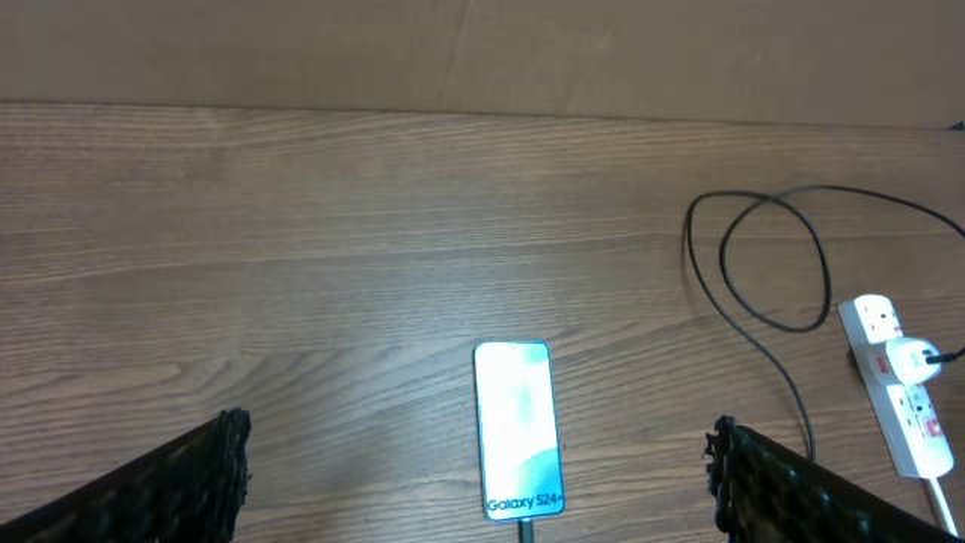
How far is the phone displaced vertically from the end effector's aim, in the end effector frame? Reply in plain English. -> Estimate: 28 cm down.
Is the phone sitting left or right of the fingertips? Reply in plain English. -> Should be right.
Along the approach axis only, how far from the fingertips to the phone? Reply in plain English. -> Close to 26 cm.
